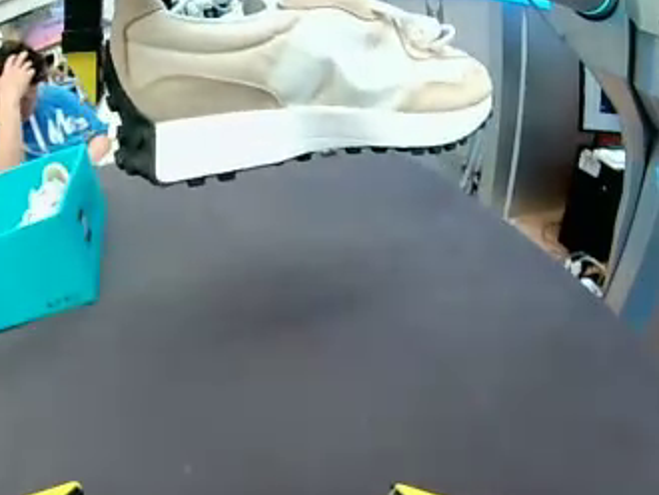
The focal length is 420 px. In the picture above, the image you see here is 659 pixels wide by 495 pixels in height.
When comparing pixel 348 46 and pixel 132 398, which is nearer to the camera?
pixel 348 46

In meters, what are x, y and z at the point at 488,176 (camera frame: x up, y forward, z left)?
(0.410, 2.189, -0.874)

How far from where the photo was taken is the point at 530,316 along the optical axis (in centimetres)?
47.4

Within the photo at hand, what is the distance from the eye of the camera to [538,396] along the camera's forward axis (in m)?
0.372

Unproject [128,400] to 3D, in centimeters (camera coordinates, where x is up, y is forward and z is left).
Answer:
(-14.8, 36.2, 19.6)

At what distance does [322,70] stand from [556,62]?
213.5cm

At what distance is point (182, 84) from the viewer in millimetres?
198

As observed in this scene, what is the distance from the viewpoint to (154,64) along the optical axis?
190mm

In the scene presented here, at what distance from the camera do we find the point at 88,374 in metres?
0.388

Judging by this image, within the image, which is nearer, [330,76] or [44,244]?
[330,76]

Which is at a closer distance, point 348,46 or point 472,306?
point 348,46

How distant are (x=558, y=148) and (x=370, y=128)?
228.5 centimetres

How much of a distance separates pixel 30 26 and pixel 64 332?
7.269 meters

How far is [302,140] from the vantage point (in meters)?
0.236

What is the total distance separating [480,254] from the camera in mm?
582

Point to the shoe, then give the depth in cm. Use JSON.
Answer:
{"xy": [286, 60], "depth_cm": 20.8}

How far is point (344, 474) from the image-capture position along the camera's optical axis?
1.001 feet

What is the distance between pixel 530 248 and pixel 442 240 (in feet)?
0.473
